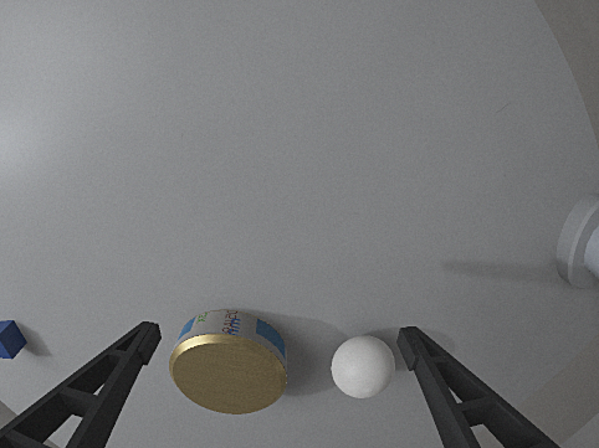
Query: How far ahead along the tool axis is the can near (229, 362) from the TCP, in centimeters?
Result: 6 cm in the pointing direction.
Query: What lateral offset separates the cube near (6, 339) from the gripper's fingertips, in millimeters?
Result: Close to 277 mm left.
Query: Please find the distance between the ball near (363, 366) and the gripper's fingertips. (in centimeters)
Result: 11 cm from the fingertips.
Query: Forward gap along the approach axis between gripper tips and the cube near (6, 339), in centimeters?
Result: The cube near (6, 339): 7 cm.
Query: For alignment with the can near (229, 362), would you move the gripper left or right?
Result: Left, I think.
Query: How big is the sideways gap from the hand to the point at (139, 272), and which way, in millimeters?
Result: My estimate is 101 mm left.
